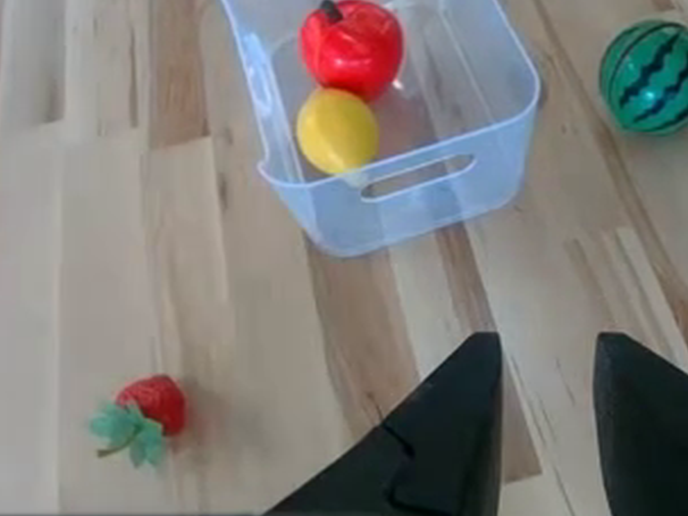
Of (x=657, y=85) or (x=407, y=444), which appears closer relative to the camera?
(x=407, y=444)

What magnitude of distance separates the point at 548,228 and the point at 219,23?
10.79 inches

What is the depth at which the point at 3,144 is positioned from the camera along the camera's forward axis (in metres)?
0.506

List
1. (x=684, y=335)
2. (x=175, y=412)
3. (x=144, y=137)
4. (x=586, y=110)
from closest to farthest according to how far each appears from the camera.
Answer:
(x=684, y=335), (x=175, y=412), (x=586, y=110), (x=144, y=137)

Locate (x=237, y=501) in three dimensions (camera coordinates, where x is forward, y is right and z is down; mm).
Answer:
(360, -47, 113)

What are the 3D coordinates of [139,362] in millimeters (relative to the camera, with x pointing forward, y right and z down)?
(408, -102, 54)

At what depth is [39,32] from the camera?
552mm

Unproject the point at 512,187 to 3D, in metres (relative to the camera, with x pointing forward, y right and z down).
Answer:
(0.389, 0.091, -0.038)

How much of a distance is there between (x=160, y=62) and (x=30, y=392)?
0.225 metres

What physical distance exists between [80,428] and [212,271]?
0.100 meters

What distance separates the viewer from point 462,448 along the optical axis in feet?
0.226

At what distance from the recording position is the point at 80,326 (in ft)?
1.397

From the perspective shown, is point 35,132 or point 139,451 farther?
point 35,132

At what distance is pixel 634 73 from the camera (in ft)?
1.224

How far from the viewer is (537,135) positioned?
42.1 centimetres

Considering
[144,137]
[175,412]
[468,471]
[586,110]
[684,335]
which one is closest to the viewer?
[468,471]

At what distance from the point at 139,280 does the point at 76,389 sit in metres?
0.064

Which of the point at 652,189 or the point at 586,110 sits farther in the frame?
the point at 586,110

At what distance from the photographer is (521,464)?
1.099ft

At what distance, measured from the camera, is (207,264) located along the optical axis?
1.403 feet

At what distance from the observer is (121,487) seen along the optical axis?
0.377m

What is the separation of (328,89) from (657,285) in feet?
0.678

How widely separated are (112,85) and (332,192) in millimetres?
232
